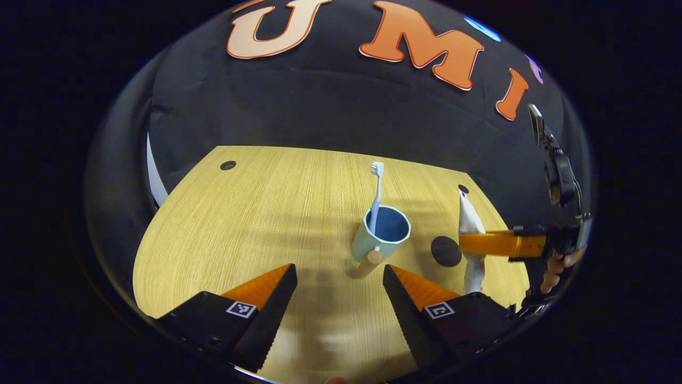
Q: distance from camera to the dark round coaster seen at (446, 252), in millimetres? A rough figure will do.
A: About 331 millimeters
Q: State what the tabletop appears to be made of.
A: Wood, or a wood-look laminate
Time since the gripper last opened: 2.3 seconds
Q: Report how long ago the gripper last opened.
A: The gripper last opened 2.3 seconds ago.
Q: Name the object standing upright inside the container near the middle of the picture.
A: A toothbrush
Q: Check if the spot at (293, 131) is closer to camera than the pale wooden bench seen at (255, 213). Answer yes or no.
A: No
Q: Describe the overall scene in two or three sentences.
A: A wide-angle view shows a light wooden table with a pale blue cup holding a toothbrush, and a dark round disc beside it. Black and orange gripper fingers reach in from the bottom, while another gripper on the right holds a crumpled white item. Behind the table is a dark backdrop with large orange letters.
